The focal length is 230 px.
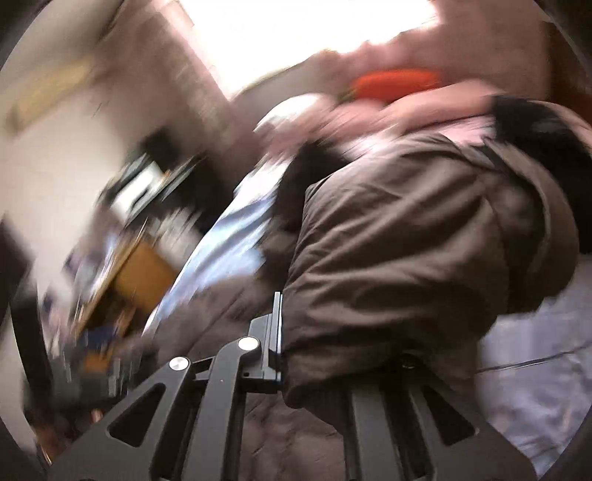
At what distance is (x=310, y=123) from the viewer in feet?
3.29

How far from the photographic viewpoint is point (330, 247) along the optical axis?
0.294 feet

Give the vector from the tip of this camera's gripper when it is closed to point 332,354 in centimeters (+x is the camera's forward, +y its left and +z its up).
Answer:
(-6.2, -1.2, 0.0)

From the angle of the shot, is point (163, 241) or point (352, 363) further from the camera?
point (163, 241)

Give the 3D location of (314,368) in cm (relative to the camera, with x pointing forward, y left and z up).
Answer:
(6.7, -0.7, -4.2)

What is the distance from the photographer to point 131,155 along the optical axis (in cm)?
151.5

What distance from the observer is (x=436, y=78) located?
2.565 ft

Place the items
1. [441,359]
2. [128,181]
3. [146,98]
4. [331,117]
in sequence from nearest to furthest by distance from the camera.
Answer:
[441,359], [331,117], [128,181], [146,98]

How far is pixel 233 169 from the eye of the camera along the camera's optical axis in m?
1.69

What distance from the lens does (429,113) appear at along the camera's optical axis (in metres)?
0.69

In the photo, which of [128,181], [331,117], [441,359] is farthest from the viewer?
[128,181]

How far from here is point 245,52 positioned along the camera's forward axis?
1132 mm

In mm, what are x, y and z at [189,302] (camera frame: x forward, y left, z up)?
(520, 261, -154)

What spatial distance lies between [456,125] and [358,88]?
1.948ft

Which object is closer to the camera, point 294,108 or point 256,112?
point 294,108

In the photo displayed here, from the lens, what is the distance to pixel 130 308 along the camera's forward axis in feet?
3.76

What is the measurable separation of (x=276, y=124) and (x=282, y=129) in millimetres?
40

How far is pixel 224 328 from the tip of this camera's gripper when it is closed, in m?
0.35

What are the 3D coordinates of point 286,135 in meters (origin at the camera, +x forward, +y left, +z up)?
(1.098, 0.030, 0.552)

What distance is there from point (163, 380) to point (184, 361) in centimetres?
1.1

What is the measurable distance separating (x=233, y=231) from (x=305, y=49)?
1118mm

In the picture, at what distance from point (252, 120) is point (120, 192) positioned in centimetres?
105.7

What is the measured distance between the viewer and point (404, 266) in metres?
0.07

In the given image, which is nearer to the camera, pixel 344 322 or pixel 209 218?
pixel 344 322

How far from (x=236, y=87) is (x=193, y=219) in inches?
46.54

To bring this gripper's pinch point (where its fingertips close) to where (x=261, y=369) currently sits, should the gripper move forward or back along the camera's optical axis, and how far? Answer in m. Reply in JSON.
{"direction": "back", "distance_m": 0.062}

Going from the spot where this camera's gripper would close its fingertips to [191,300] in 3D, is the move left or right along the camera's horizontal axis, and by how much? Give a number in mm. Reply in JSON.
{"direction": "left", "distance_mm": 255}
